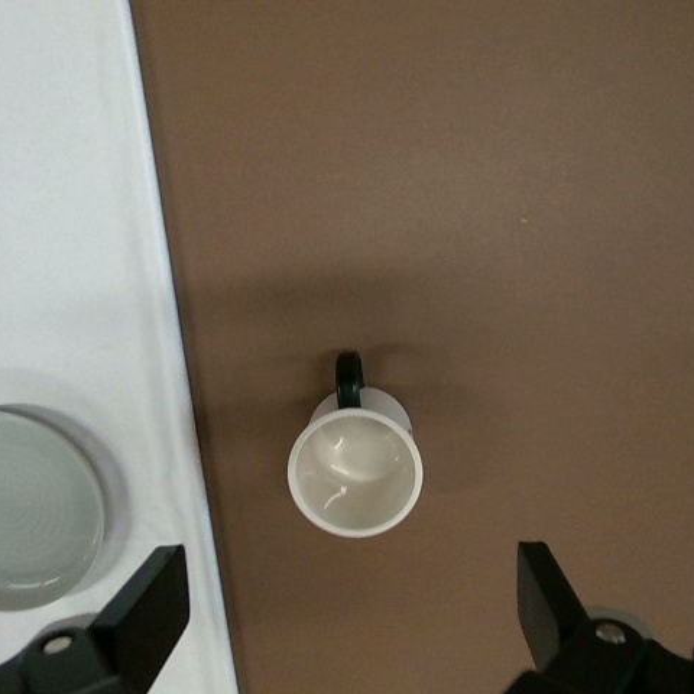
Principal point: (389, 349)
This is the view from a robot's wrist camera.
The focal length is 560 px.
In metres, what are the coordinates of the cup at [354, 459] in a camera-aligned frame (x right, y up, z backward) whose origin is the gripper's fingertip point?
(-0.019, -0.034, -0.316)
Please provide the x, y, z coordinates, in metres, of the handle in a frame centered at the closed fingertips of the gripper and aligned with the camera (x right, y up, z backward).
(-0.020, 0.044, -0.264)
